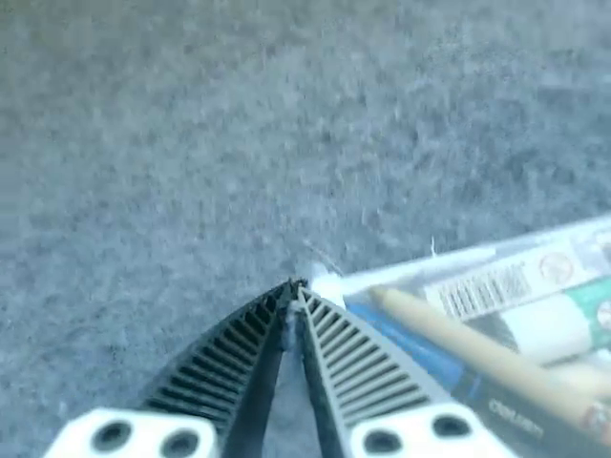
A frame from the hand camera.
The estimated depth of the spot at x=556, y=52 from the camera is 214 mm.
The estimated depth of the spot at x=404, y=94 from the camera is 215 mm.
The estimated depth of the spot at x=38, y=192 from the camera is 221 mm.
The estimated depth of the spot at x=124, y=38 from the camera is 271 mm.
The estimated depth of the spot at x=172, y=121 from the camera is 230 mm.
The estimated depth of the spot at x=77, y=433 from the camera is 73 mm.
